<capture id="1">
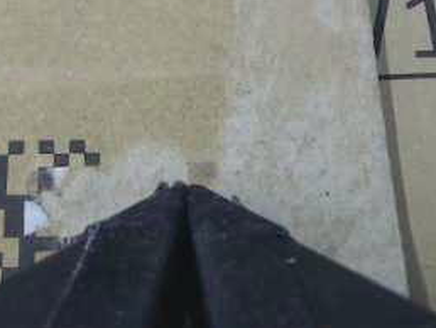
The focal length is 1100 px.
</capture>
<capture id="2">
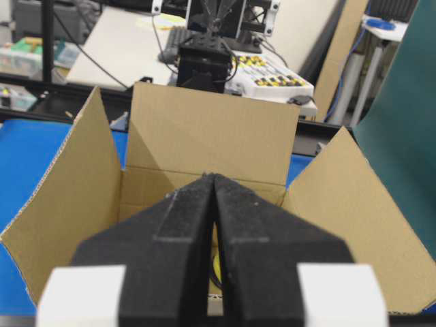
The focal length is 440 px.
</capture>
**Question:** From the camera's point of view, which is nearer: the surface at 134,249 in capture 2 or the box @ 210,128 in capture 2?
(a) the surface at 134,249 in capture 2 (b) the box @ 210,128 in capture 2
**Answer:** a

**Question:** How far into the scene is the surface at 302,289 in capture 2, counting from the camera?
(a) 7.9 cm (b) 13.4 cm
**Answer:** a

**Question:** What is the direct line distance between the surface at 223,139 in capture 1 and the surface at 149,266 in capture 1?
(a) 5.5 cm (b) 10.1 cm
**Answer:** a

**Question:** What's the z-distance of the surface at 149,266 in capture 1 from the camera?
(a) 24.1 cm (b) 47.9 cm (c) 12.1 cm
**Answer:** c

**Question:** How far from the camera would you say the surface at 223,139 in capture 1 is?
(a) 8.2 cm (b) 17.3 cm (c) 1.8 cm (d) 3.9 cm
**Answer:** b

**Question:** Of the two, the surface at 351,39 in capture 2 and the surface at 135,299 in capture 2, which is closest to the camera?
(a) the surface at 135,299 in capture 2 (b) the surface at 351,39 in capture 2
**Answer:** a

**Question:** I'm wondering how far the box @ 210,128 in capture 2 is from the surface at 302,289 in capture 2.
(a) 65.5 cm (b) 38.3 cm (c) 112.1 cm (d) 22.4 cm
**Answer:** b

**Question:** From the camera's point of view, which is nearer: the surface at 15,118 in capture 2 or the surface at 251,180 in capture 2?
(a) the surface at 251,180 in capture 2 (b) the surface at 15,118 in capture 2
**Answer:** a

